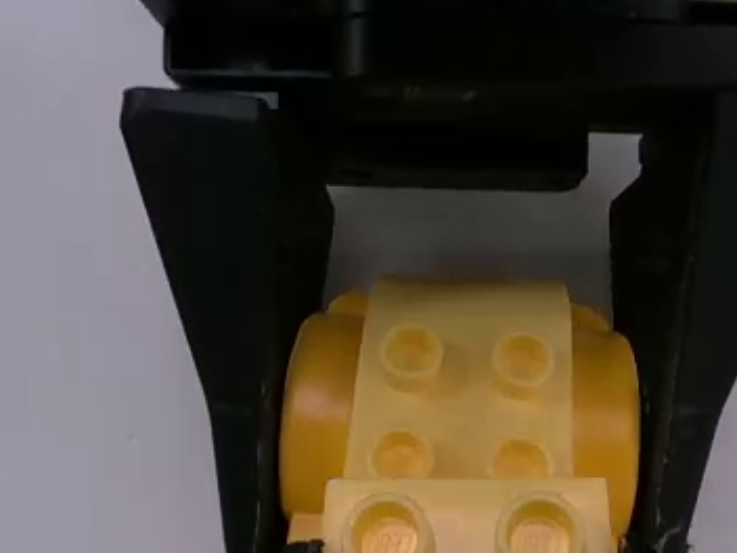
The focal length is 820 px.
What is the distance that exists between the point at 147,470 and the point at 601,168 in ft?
0.393

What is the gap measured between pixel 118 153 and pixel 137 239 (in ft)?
0.088

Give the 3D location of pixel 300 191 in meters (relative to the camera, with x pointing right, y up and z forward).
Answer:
(-0.010, 0.013, 0.131)

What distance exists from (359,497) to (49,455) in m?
0.092

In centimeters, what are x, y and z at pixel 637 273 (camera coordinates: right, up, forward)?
(4.5, 0.1, 13.5)

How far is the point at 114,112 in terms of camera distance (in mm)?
213

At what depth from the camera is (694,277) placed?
11.1 cm

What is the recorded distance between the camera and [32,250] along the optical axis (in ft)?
0.626

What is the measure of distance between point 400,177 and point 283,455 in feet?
0.198

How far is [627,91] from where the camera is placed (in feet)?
0.352

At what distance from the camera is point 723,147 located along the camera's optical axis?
10.5cm

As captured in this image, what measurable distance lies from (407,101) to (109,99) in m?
0.123

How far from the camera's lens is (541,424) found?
0.367 feet

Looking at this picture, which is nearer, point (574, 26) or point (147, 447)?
point (574, 26)

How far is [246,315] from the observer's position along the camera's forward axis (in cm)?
11.9

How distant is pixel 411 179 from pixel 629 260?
4.4cm

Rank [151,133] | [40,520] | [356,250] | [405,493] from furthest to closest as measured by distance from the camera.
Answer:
1. [356,250]
2. [40,520]
3. [151,133]
4. [405,493]

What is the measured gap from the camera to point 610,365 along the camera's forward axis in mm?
118

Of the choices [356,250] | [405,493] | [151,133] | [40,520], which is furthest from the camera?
[356,250]

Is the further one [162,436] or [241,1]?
[162,436]

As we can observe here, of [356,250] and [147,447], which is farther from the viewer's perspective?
[356,250]

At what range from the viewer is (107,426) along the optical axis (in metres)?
0.166

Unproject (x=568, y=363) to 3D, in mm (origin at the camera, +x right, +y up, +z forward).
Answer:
(29, -13, 117)
